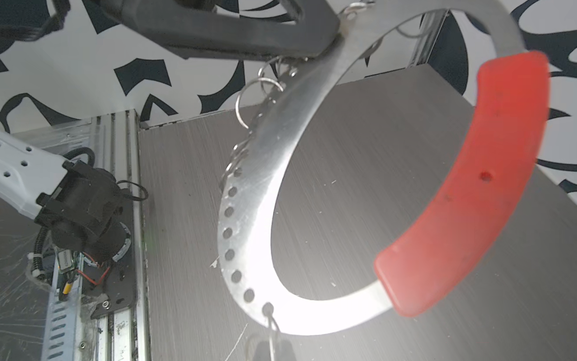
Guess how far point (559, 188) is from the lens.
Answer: 55.2 cm
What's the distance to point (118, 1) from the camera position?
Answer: 10.8 cm
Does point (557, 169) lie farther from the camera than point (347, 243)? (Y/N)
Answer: Y
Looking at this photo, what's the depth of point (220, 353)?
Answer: 37.0 cm
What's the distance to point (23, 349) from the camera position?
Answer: 35.8 cm
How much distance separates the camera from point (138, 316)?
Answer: 39.1 cm
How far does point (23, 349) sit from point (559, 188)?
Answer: 86.5 cm
